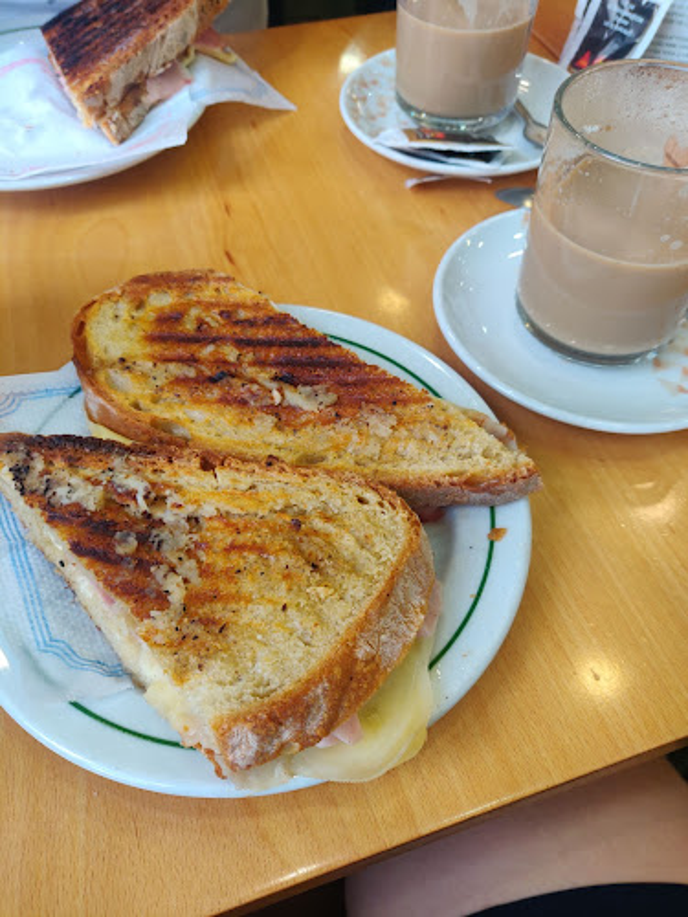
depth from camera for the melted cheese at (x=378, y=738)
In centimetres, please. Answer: 32.3
